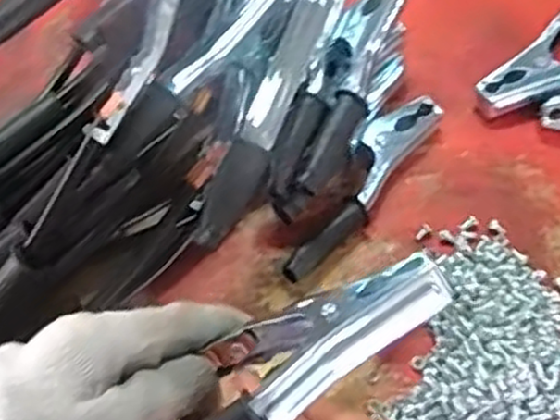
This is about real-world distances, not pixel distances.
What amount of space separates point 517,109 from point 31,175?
1.030 ft

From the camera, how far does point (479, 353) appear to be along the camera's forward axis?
16.19 inches

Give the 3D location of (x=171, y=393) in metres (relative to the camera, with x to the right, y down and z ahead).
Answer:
(-0.046, 0.078, 0.305)

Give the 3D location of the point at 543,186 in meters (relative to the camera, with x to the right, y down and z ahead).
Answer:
(0.170, -0.015, 0.474)

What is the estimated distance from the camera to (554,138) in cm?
48.3

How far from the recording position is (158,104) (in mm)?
383

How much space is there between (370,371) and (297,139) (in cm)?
14.2

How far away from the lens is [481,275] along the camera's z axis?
1.442ft

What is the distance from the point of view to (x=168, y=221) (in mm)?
431

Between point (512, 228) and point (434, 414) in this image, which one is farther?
point (512, 228)

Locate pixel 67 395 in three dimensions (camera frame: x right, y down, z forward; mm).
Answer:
(-86, 75, 291)

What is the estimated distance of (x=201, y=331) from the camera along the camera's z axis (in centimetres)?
31.8

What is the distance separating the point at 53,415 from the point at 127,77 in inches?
6.82

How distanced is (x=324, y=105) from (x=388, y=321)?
0.17 metres

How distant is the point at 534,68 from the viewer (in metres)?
0.48

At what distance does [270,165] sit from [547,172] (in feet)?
0.64

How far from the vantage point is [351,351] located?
0.28 metres

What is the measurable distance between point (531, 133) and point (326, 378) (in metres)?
0.28

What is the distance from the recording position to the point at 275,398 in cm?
26.6
